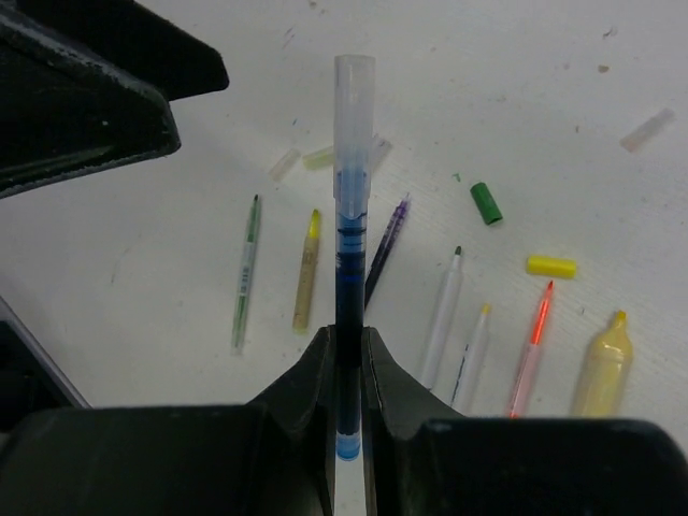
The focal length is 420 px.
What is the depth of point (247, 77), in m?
0.413
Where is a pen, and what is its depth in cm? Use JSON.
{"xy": [254, 217], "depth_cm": 38.5}
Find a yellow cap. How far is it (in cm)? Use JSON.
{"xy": [543, 266], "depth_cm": 28.9}
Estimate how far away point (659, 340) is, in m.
0.266
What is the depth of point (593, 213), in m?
0.289
